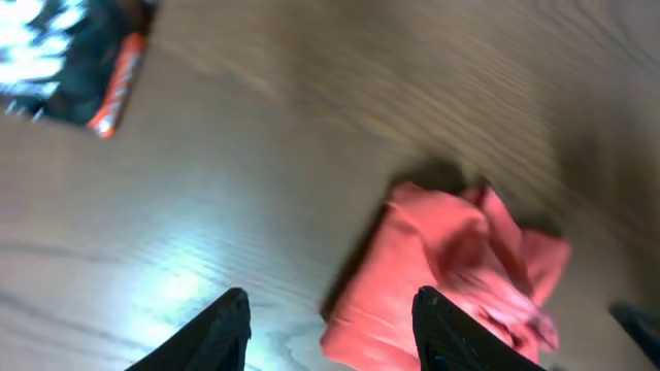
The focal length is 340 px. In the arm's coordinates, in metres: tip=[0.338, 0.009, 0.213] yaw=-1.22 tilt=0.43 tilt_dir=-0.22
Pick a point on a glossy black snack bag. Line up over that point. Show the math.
Glossy black snack bag: pixel (62, 57)
Going straight down, the gripper lands at: (274, 200)
Gap right in the picture ~ -0.145 m
Gap up in the picture ~ 0.107 m
Picture right, in the arm's axes = (cos(yaw), sin(yaw)) = (cos(-1.22), sin(-1.22)) = (0.344, -0.939)
Picture up, in the arm's axes = (-sin(yaw), cos(yaw)) = (0.939, 0.344)
Move = gap right * picture right + gap up * picture up = -0.145 * (0.344, -0.939) + 0.107 * (0.939, 0.344) = (0.051, 0.173) m
Goal = tip + move = (0.338, 0.009) + (0.051, 0.173) = (0.389, 0.182) m
Distance to move = sqrt(0.051**2 + 0.173**2) = 0.180 m
Already lined up (within 0.02 m)? 0.180 >= 0.02, so no
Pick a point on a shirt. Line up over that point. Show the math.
Shirt: pixel (453, 269)
Going straight down, the gripper lands at: (274, 200)
Gap right in the picture ~ 0.136 m
Gap up in the picture ~ -0.049 m
Picture right, in the arm's axes = (cos(yaw), sin(yaw)) = (cos(-1.22), sin(-1.22)) = (0.344, -0.939)
Picture up, in the arm's axes = (-sin(yaw), cos(yaw)) = (0.939, 0.344)
Move = gap right * picture right + gap up * picture up = 0.136 * (0.344, -0.939) + (-0.049) * (0.939, 0.344) = (0.001, -0.145) m
Goal = tip + move = (0.338, 0.009) + (0.001, -0.145) = (0.339, -0.136) m
Distance to move = sqrt(0.001**2 + (-0.145)**2) = 0.145 m
Already lined up (within 0.02 m)? 0.145 >= 0.02, so no
